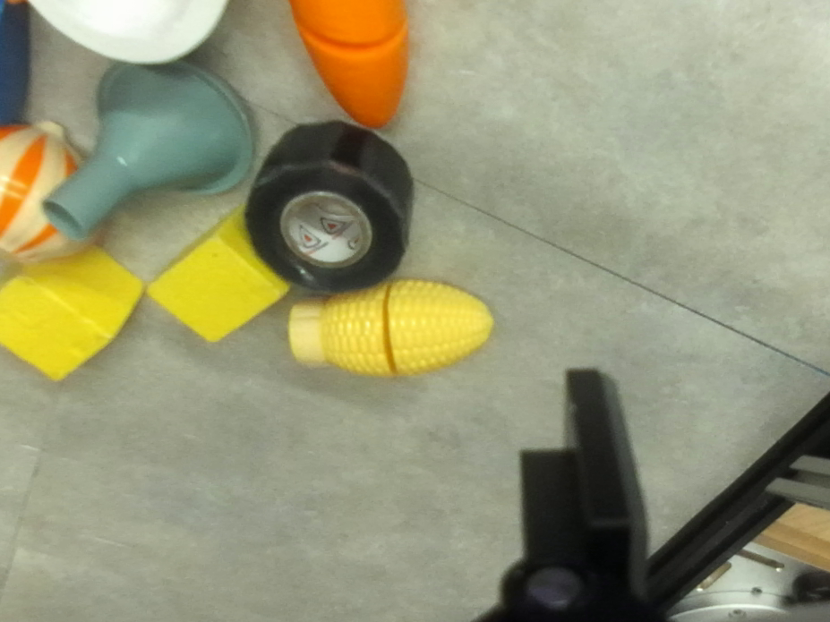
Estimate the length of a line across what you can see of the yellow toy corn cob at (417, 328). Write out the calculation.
Actual size ≈ 7.9 cm
Edge pixels: (289, 328), (492, 328)
Size in the image = 492 − 289 = 203 px
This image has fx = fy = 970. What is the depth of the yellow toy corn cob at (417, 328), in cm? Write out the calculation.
Distance from the camera = focal length × actual size / size in the image = 970 × 7.9 / 203 = 37.7 cm
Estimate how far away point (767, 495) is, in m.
0.454
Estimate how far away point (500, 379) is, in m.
0.429
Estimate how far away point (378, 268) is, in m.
0.352
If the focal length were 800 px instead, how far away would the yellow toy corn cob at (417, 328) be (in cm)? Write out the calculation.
Distance from the camera = focal length × actual size / size in the image = 800 × 7.9 / 203 = 31.1 cm
